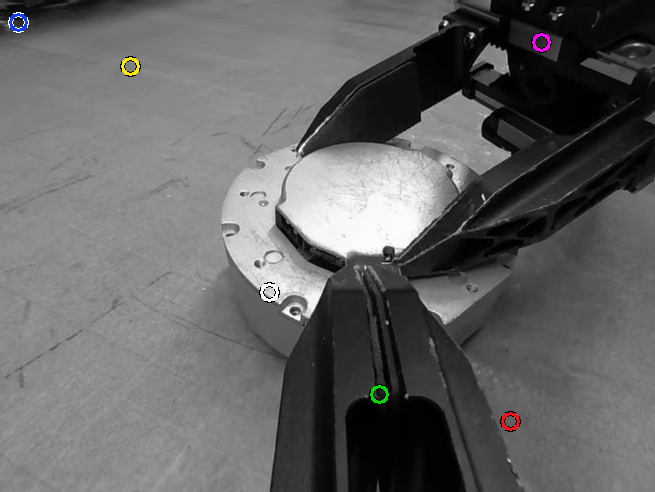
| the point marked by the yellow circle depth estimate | 33 centimetres |
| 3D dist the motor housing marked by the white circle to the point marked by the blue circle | 50 centimetres |
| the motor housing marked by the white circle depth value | 11 centimetres |
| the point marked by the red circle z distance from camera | 12 centimetres |
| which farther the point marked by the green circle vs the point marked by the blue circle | the point marked by the blue circle |
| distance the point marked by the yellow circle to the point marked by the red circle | 36 centimetres |
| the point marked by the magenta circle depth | 12 centimetres |
